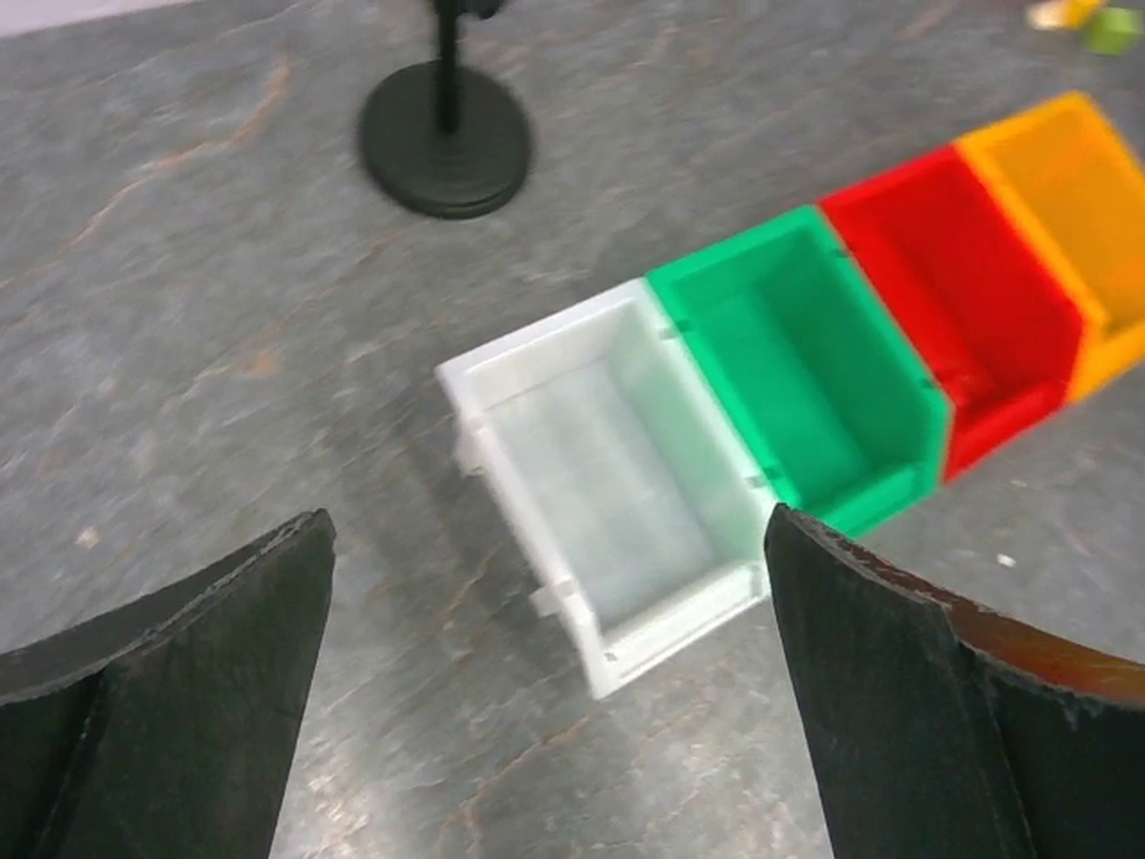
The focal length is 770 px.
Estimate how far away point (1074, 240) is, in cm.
55.7
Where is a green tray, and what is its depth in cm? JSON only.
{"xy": [818, 376], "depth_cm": 49.3}
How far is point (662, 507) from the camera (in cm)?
45.5
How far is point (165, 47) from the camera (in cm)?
49.7
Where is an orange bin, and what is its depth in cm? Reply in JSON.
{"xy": [1113, 240], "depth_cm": 53.5}
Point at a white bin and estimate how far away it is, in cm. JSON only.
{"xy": [596, 437], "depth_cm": 46.1}
